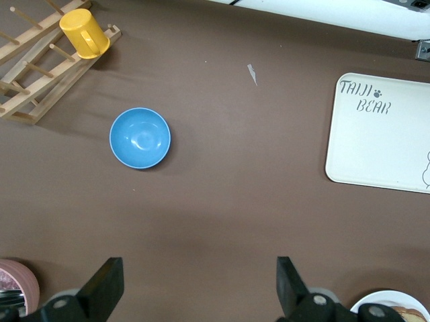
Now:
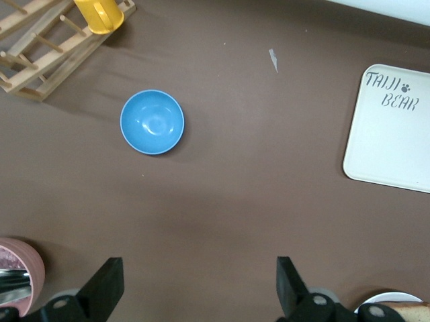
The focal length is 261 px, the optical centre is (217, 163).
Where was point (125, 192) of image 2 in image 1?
[117, 207]
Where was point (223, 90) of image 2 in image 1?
[206, 105]
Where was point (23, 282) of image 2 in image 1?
[18, 302]
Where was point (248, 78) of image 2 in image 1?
[229, 92]
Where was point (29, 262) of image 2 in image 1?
[24, 281]
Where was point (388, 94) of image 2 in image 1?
[362, 100]
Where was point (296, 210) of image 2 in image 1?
[284, 216]
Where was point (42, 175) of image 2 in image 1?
[36, 195]
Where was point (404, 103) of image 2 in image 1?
[377, 108]
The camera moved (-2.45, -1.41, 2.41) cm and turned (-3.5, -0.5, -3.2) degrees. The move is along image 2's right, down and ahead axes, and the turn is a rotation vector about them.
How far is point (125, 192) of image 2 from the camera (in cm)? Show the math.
Same point in image 1: (117, 207)
Lens distortion: small
Corrected for the turn = (117, 207) rotated by (3.5, 0.5, 3.2) degrees = (119, 185)
Parallax in y = 185 - 192 = -7 px, too small to triangulate
Estimated depth ≈ 61.0 cm
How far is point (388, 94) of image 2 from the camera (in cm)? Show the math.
Same point in image 1: (362, 100)
Lens distortion: small
Corrected for the turn = (362, 100) rotated by (3.5, 0.5, 3.2) degrees = (371, 91)
Parallax in x = 371 - 388 = -17 px
Pixels from centre = 371 - 217 = 154 px
Depth = (focal length * move right - pixels from centre * move ahead) / parallax = (261 * (-2.45) - 154 * 2.41) / (-17) = (-639.45 - 371.14) / (-17) = -1010.59 / (-17) = 59.4 cm
